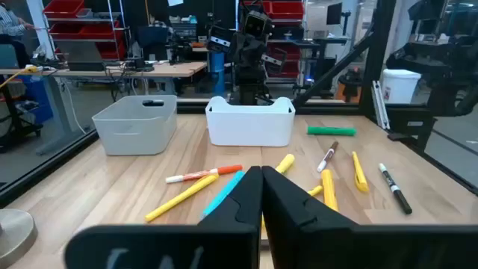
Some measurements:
Query: Which sideways error, right or left from the camera's view, does the yellow marker at <208, 179> have when the gripper is the reference?
Result: left
Query: Which edge of the thick yellow highlighter at <327, 181>, left or right as the camera sees it, should a person grab to hold it at the end nearest the gripper?
Result: left
Query: In Hebrew reading order, which of the yellow marker at <208, 179> or the thick yellow highlighter at <327, 181> would be read first?
Result: the thick yellow highlighter
